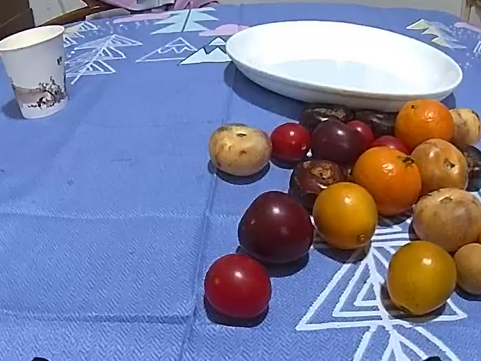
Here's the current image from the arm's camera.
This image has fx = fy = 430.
Q: Edge to edge, how wide is the red tomato seen at (235, 282) in inches?
A: 1.3
Q: Who's closer to the camera, the white dish or the paper cup?
A: paper cup
Q: Is it the red fruit seen at (290, 138) or the red tomato seen at (235, 282) that's farther from the camera?
A: red fruit
